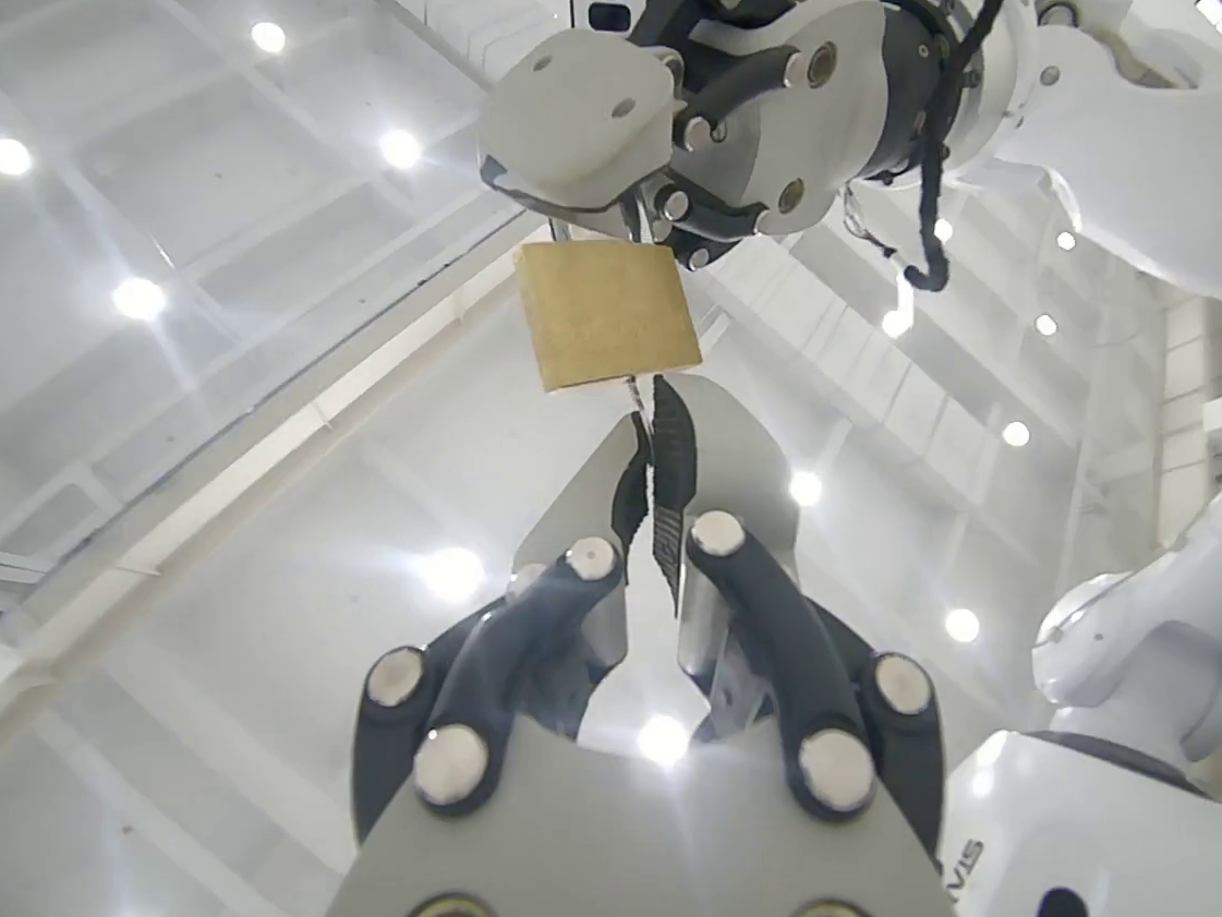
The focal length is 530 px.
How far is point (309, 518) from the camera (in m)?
2.660
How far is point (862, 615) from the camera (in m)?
3.204
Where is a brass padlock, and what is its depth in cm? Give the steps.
Location: (604, 312)
Endpoints: (526, 319), (683, 293)
Size in the image = sqrt((683 - 526)**2 + (319 - 293)**2) = 159 px
Actual size ~ 4.5 cm
Distance = focal length * actual size / size in the image = 530 * 4.5 / 159 = 15.0 cm
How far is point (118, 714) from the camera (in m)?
2.189
